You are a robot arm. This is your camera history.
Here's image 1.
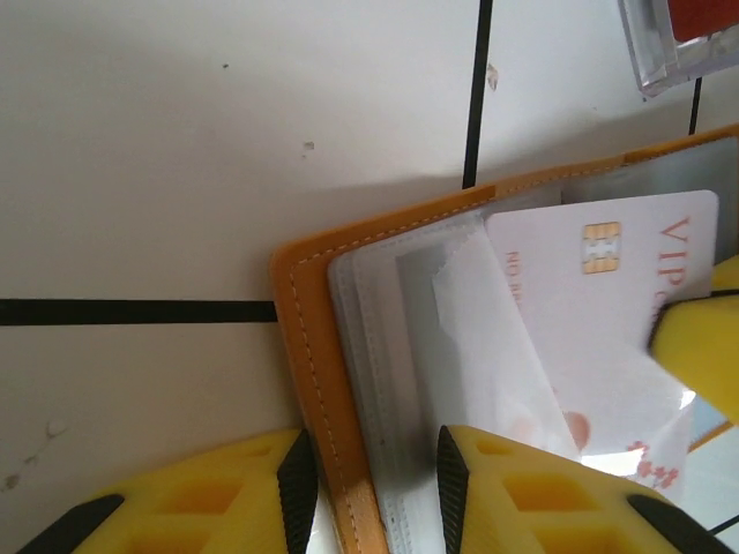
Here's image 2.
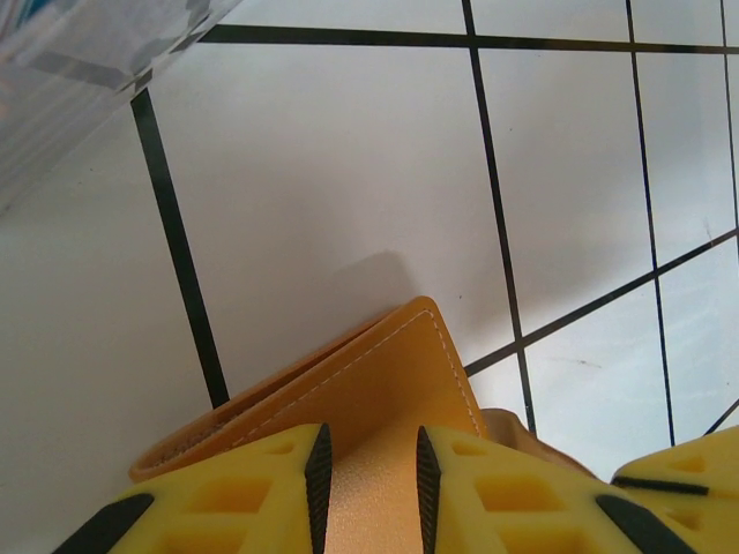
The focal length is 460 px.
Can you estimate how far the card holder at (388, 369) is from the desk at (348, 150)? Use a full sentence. The actual distance between the desk at (348, 150) and the card holder at (388, 369) is close to 0.056 m.
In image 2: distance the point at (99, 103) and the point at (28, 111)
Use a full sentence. Measured point to point, the point at (99, 103) and the point at (28, 111) are 0.012 m apart.
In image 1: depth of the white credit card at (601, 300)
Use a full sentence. The z-distance from the camera to the white credit card at (601, 300) is 0.106 m.
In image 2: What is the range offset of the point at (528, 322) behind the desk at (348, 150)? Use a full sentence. The additional distance from the camera to the point at (528, 322), beyond the desk at (348, 150), is 0.042 m.
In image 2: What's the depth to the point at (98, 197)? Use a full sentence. Looking through the camera, the point at (98, 197) is about 0.088 m away.
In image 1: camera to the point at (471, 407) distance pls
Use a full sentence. Along the camera's viewing axis, the point at (471, 407) is 0.099 m out.
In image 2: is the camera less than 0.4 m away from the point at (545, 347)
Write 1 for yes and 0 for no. 1
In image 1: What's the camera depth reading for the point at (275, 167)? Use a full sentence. The point at (275, 167) is at a depth of 0.084 m.
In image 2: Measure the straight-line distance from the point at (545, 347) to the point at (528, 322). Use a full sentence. The distance of the point at (545, 347) from the point at (528, 322) is about 0.014 m.
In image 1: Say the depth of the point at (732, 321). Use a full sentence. The scene depth at the point at (732, 321) is 0.097 m.
